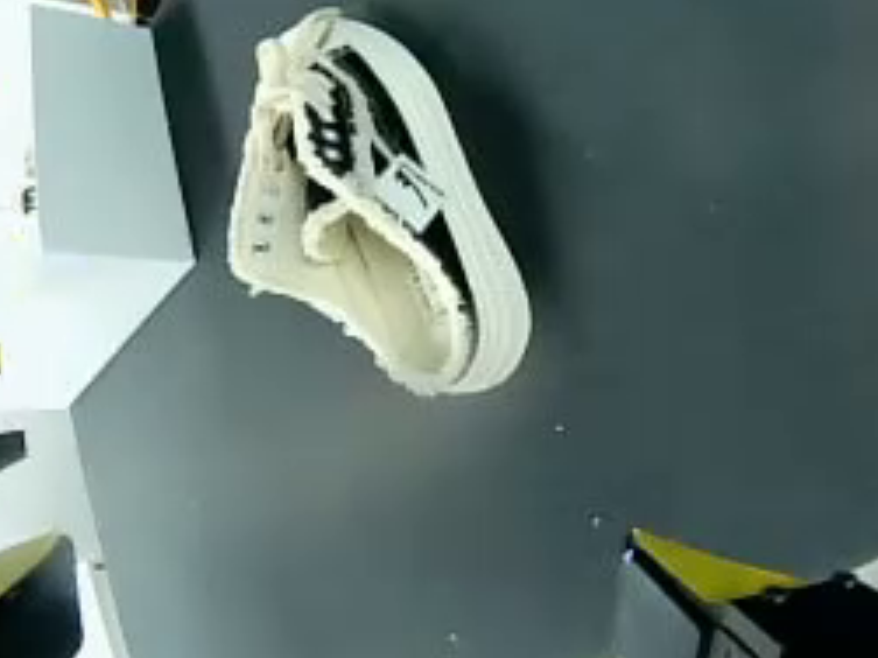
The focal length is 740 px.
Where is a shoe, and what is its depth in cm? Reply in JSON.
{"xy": [369, 208], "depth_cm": 34.1}
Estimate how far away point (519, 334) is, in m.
0.360
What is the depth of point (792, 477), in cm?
25.9
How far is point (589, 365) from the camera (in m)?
0.339
